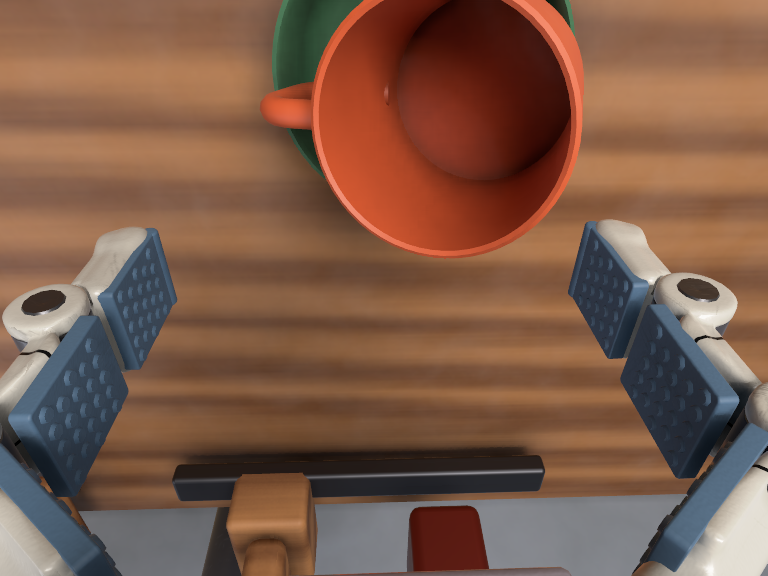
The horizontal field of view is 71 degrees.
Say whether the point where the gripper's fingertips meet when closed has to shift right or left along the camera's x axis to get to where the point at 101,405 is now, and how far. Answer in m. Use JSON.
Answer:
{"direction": "left", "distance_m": 0.052}

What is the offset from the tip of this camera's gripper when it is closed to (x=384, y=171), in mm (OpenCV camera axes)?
(3, -42, 87)

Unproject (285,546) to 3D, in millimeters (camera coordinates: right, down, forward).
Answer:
(-75, 198, 408)

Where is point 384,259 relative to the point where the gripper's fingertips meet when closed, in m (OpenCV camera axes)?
(0.003, -0.011, 0.206)

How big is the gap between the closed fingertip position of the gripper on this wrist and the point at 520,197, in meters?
0.096

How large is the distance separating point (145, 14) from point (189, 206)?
0.103 meters

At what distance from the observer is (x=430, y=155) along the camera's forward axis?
26.1 centimetres

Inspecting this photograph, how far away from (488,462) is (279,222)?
259mm

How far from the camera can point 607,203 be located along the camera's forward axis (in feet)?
1.071

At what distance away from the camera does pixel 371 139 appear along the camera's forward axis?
0.742 feet

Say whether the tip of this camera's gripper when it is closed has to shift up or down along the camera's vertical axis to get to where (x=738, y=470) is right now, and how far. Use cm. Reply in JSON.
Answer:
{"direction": "down", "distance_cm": 3.3}

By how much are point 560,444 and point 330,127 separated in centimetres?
37.6

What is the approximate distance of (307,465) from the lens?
432mm

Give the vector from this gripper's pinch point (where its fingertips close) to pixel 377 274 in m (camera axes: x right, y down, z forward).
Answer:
(-0.002, -0.001, 0.212)

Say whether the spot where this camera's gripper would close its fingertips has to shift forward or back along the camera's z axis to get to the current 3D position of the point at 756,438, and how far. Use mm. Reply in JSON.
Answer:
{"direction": "back", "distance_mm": 60}

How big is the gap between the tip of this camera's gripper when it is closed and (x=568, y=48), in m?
0.090

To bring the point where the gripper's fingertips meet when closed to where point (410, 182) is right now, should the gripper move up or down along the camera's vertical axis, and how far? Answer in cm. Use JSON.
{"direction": "up", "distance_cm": 3.9}

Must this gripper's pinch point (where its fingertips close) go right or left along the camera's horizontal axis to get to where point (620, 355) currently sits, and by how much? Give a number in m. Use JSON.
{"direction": "right", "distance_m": 0.058}

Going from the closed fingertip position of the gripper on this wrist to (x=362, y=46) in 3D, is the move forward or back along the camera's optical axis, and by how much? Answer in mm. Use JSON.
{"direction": "forward", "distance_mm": 52}

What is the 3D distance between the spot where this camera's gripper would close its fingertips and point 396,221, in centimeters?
7.1
